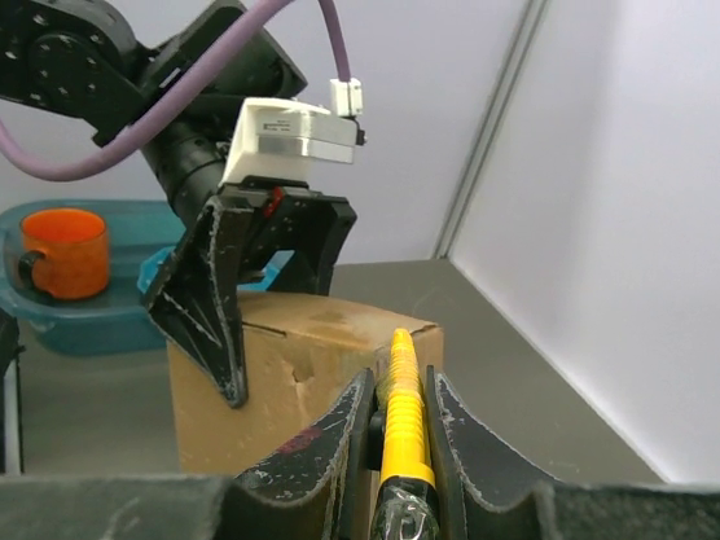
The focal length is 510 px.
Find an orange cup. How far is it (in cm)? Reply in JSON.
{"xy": [65, 264], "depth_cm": 59.8}
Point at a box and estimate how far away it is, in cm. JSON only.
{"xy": [308, 343], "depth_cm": 26.9}
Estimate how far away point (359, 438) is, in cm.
10.9
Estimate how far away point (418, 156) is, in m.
0.907
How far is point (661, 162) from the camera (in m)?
0.702
